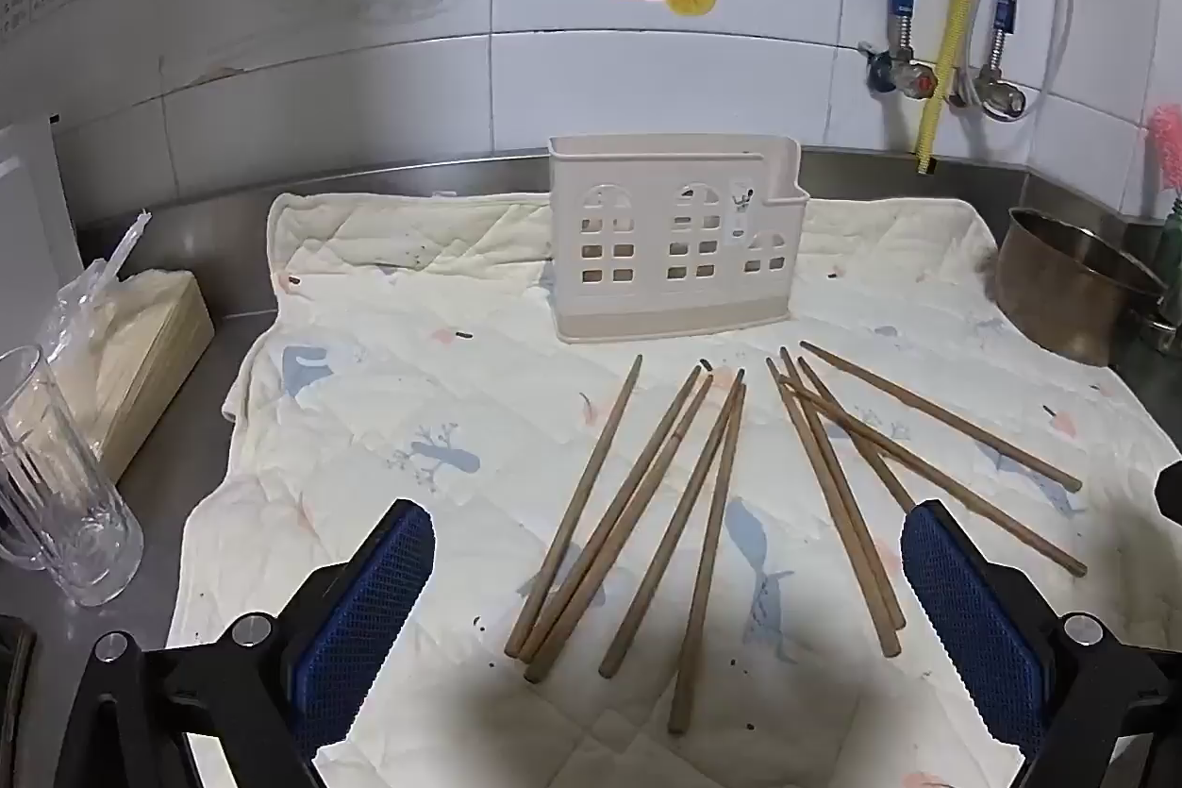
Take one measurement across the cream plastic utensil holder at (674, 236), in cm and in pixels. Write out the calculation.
True size ≈ 15.6 cm
Edges: (678, 135), (683, 334)
Size in pixels = √((683 − 678)² + (334 − 135)²) = 199 px
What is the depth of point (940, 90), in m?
0.541
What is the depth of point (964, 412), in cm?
38.1
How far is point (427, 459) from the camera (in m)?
0.317
